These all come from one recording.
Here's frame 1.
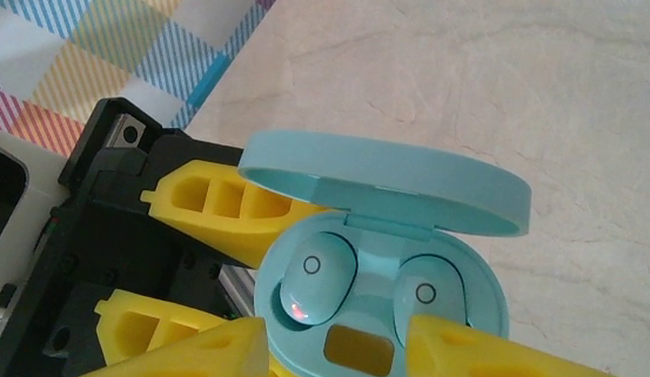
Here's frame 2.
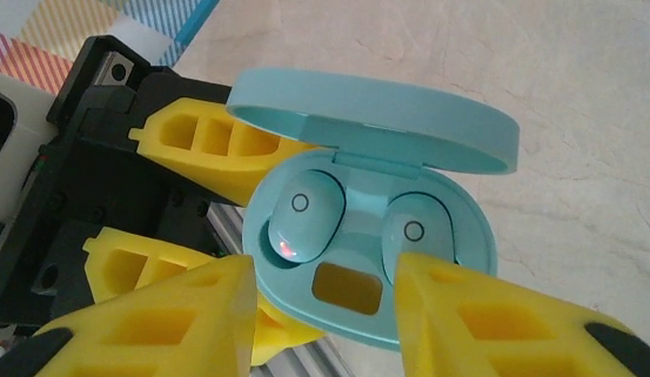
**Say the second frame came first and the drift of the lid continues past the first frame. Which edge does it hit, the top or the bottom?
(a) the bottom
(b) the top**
(a)

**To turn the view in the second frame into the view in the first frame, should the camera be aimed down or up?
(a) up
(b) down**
(a)

